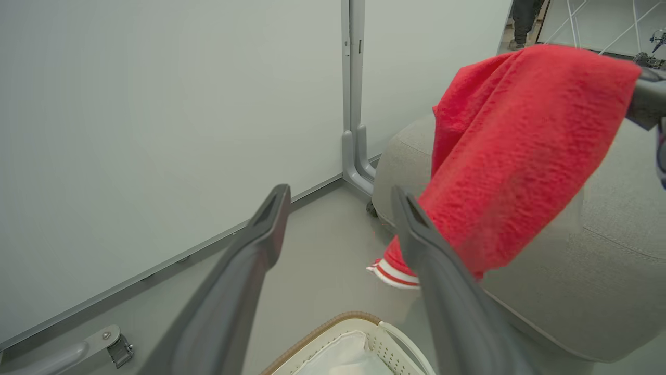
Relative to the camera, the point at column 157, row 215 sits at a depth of 567 mm.
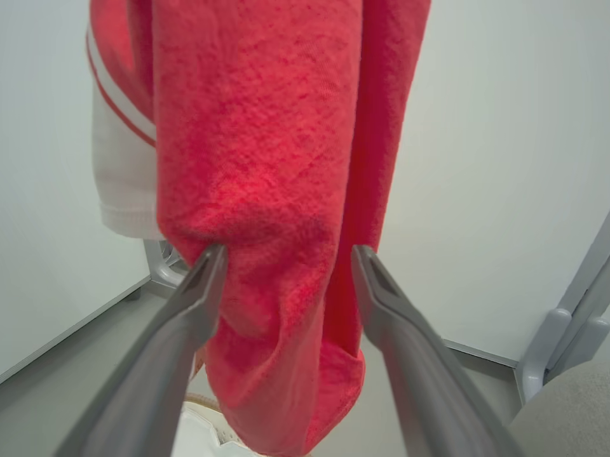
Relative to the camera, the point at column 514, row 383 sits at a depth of 737 mm.
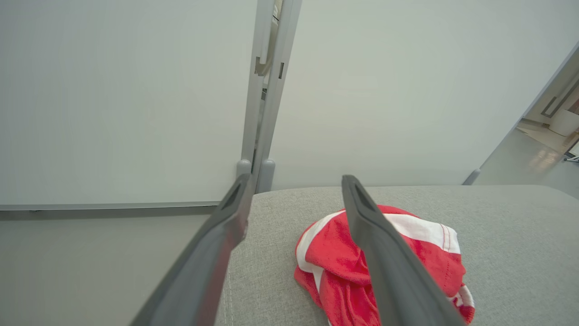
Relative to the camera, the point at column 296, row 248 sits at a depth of 250 mm.
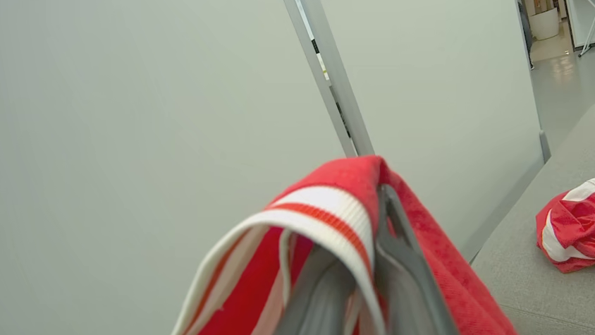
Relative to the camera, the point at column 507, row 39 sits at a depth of 1161 mm.
